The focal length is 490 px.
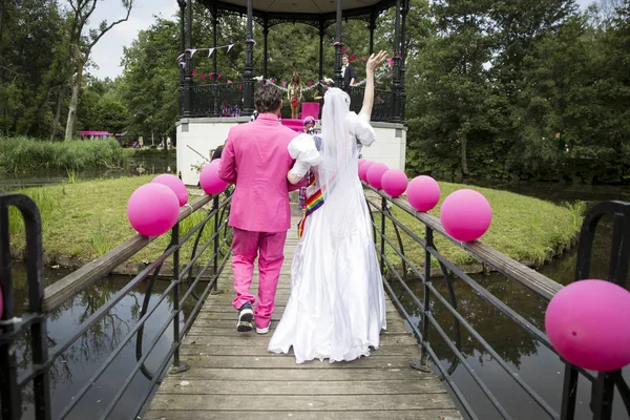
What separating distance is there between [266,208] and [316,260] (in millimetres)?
462

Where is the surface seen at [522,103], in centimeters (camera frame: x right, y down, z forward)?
(1009, -519, 2362)

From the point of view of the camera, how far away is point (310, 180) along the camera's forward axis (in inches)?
140

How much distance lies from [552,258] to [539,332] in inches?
337

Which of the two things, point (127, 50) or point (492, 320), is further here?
point (127, 50)

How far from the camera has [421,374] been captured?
9.07 ft

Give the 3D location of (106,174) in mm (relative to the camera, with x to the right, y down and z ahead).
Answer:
(-8039, -1357, 18719)

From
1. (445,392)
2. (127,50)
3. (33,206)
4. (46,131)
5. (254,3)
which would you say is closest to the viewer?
(33,206)

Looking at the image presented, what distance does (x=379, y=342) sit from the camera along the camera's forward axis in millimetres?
3188

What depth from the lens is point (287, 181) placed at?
10.4 ft

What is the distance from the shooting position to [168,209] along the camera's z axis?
2264mm

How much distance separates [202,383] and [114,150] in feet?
71.4

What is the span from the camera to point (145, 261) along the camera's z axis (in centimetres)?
745

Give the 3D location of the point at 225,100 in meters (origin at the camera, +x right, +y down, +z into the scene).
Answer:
(-2.09, -2.55, 11.28)

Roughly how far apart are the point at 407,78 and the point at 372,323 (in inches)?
1045

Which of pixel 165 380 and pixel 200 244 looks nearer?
pixel 165 380

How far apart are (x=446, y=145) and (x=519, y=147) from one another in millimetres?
4037

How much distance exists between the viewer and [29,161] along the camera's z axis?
19.4 m

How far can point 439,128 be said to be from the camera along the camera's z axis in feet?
87.8

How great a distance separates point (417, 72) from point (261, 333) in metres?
25.2

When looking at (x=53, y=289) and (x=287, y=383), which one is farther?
(x=287, y=383)

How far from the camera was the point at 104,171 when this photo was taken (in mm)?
20141

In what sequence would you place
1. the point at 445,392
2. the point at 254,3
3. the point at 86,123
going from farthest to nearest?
the point at 86,123, the point at 254,3, the point at 445,392
